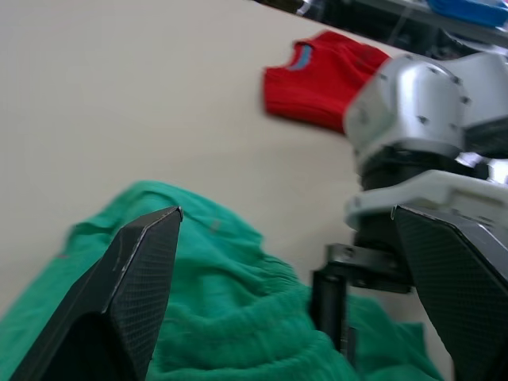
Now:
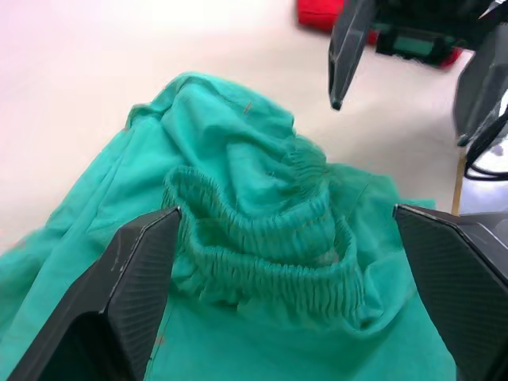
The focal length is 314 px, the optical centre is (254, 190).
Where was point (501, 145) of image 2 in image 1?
hidden
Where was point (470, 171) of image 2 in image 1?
hidden
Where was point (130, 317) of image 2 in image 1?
on the gripper
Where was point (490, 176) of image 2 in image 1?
hidden
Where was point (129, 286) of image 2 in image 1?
on the gripper
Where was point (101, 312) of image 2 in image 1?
on the gripper
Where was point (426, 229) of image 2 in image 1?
on the gripper
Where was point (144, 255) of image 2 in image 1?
on the gripper
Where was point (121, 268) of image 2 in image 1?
on the gripper
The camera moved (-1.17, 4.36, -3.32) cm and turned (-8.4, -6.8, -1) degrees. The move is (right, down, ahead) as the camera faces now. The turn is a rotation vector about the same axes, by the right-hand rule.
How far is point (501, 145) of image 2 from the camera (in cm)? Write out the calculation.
In image 1: hidden, so can't triangulate
Estimated depth ≈ 28.2 cm
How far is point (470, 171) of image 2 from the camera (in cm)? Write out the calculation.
In image 1: hidden, so can't triangulate
Estimated depth ≈ 26.4 cm
